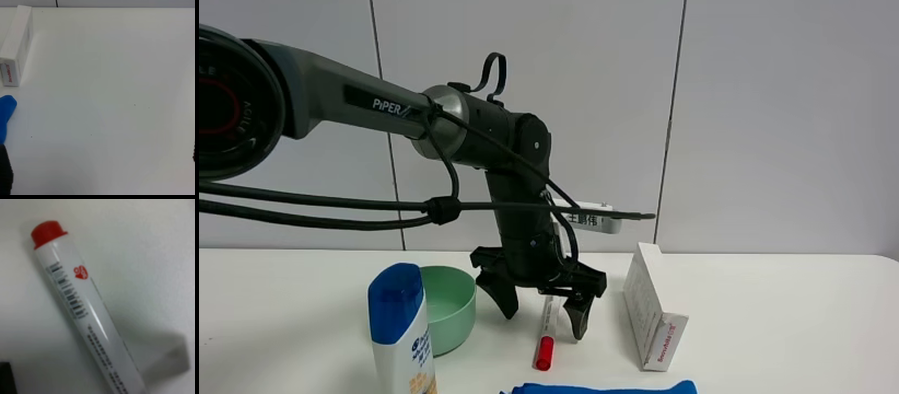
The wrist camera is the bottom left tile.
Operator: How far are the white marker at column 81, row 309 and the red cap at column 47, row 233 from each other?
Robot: 3.4 centimeters
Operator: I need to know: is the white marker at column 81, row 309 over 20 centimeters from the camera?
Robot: no
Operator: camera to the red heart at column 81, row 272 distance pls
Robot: 8.5 centimeters
